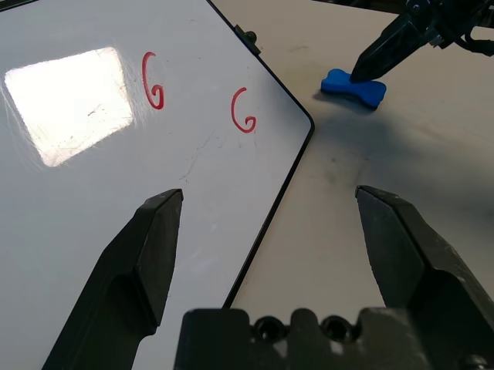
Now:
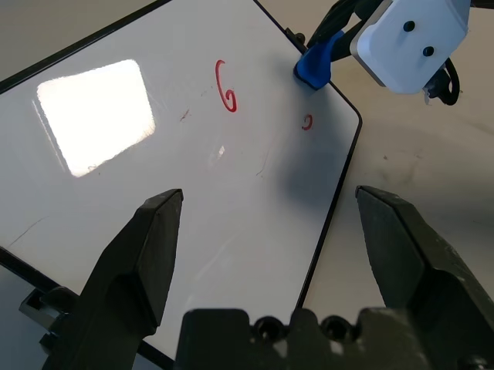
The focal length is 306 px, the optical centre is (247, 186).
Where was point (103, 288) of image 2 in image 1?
on the gripper
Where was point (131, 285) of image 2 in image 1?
on the gripper
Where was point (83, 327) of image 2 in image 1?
on the gripper
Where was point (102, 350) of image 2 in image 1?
on the gripper
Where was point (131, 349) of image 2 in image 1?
on the gripper
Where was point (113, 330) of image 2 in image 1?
on the gripper
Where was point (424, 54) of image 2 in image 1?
moved
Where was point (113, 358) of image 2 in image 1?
on the gripper
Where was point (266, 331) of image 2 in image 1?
on the gripper
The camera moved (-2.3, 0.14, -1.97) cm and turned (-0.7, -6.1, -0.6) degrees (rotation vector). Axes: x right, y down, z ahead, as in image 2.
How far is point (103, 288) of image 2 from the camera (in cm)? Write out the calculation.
Match in image 1: it moves with the camera, so can't triangulate
Depth by eye ≈ 7.2 cm
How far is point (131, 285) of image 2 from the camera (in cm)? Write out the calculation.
Match in image 1: it moves with the camera, so can't triangulate
Depth by eye ≈ 7.8 cm
